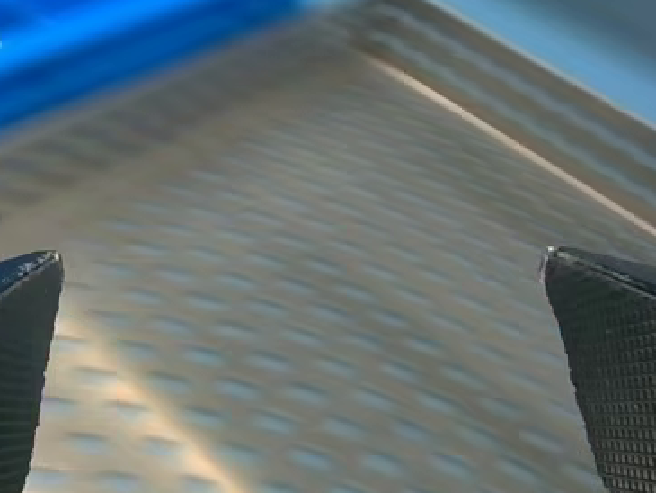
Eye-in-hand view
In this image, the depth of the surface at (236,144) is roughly 29.6 centimetres.
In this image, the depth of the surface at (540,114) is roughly 33.4 centimetres.
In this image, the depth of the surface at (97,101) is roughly 28.3 centimetres.
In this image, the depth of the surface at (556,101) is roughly 32.7 centimetres.
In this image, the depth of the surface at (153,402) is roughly 21.4 centimetres.
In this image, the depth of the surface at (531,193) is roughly 32.6 centimetres.
